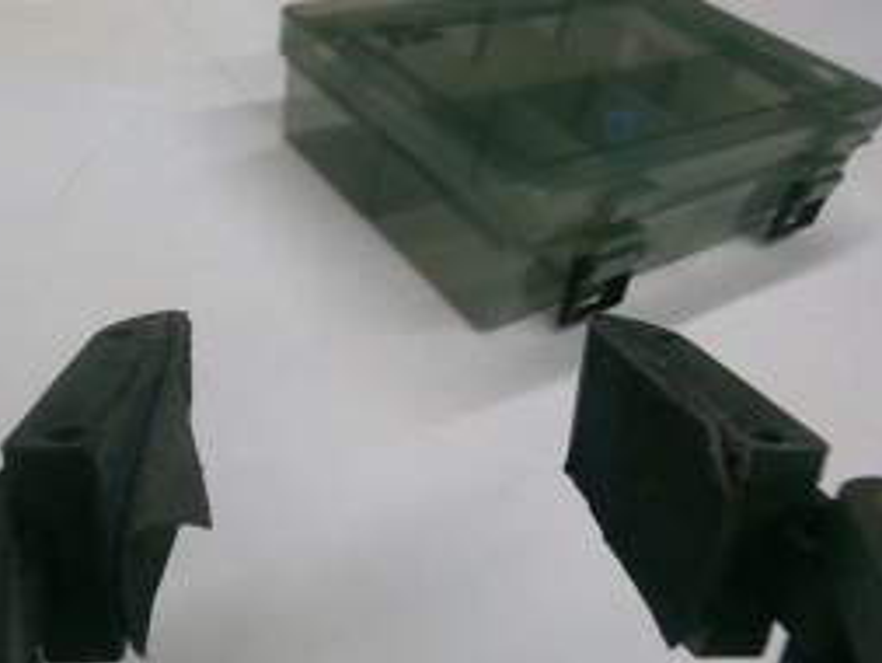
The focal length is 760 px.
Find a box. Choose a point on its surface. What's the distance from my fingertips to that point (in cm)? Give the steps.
Where the fingertips would meet: pixel (379, 386), depth ≈ 10.8 cm
Box: pixel (559, 137), depth ≈ 24.0 cm
Ahead = object depth - fingertip depth = 24.0 - 10.8 = 13.2 cm
Right of the fingertips ≈ 6.3 cm
Down from the fingertips ≈ -8.5 cm
Straight-line distance = √(ahead² + right² + down²) = √(13.2² + 6.3² + (-8.5)²) = 16.9 cm
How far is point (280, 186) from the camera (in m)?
0.276
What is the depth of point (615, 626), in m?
0.177
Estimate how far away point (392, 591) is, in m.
0.175
